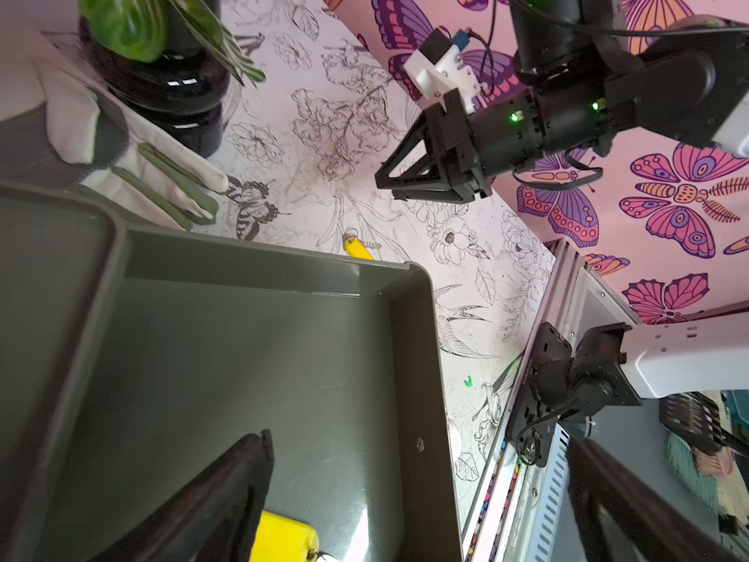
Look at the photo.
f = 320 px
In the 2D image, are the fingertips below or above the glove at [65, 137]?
below
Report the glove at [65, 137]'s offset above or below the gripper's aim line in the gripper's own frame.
up by 6.5 centimetres
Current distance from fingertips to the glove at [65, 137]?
39.5 centimetres
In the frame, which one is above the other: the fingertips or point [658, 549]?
the fingertips
